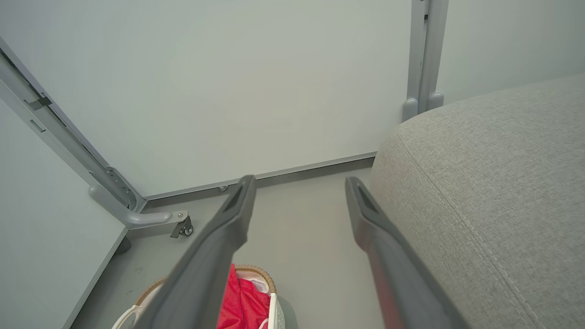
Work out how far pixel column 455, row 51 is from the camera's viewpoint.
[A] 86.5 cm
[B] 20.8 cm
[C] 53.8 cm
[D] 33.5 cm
C

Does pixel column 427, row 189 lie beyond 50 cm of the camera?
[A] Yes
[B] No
B

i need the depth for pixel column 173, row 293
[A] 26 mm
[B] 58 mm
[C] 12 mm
B

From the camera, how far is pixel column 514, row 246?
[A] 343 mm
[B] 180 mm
B

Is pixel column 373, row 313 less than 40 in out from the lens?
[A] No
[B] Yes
B

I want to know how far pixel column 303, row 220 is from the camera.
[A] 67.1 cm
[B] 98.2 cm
A

